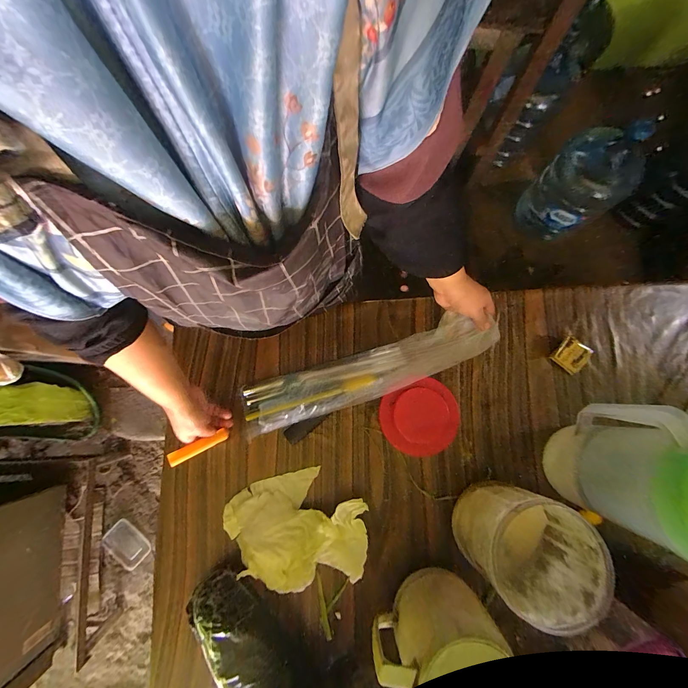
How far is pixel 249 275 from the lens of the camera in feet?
0.76

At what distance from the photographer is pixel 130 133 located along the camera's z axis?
135mm

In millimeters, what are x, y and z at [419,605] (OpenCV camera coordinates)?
(103, 359, 437)

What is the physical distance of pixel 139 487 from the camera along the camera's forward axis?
4.291 ft

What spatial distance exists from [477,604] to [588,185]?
4.406 ft

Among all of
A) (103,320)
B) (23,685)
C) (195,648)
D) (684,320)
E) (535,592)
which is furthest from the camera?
(23,685)

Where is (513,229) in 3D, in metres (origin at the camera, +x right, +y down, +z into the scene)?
(0.717, -0.487, 1.348)

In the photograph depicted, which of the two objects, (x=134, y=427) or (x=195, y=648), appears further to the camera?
(x=134, y=427)

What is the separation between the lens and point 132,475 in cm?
131.8

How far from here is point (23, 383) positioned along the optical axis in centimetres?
94.2

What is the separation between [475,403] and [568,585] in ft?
0.92

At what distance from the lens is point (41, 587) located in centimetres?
100.5

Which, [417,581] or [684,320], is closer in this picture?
[417,581]

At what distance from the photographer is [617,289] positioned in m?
0.60

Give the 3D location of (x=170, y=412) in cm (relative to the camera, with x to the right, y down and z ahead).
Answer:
(-25.7, 10.1, 47.2)

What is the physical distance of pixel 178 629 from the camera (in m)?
0.51

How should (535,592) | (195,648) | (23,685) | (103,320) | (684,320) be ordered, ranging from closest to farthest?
(103,320) → (535,592) → (195,648) → (684,320) → (23,685)

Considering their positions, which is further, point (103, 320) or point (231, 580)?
point (231, 580)

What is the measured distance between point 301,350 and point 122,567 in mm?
1310

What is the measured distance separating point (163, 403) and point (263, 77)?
436 millimetres

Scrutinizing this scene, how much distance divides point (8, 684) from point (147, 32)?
1540 millimetres

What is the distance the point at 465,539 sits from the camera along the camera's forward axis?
48.6 cm

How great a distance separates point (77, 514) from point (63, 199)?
1440mm
